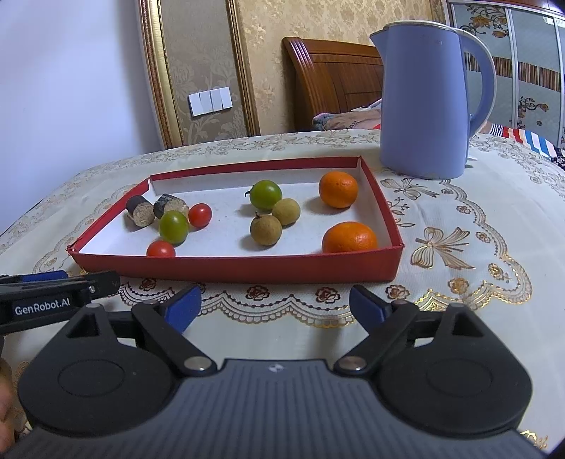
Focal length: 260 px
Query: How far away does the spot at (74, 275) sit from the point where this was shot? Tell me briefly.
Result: Depth: 24.1 centimetres.
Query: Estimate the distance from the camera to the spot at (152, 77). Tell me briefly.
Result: Depth: 77.8 centimetres.
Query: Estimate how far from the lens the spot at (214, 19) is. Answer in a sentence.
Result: The depth is 80.8 centimetres.
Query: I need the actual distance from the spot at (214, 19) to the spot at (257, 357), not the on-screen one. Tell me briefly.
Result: approx 114.7 centimetres
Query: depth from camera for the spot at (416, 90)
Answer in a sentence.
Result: The spot at (416, 90) sits about 29.0 centimetres away.
